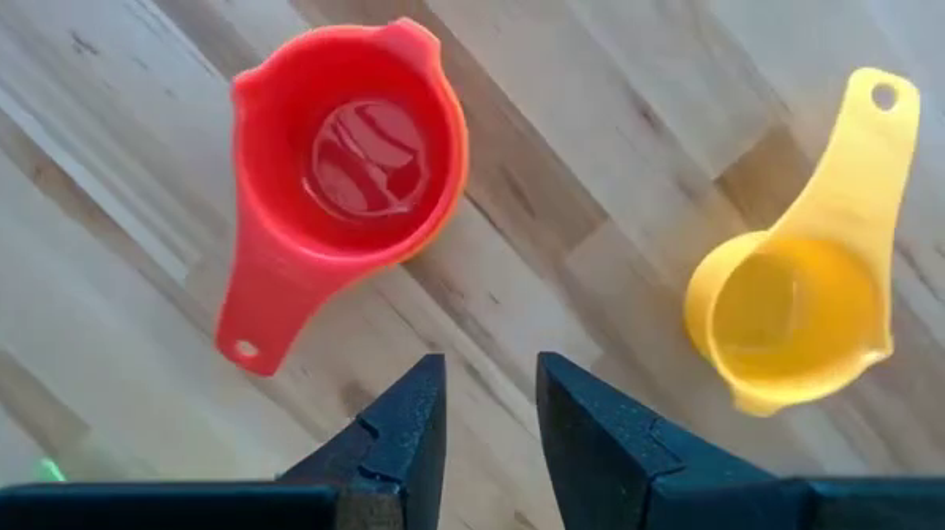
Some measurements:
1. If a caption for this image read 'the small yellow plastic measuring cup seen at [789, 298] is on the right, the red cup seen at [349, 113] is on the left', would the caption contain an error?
no
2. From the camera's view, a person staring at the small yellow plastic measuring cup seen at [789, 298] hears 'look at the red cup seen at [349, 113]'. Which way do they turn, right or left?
left
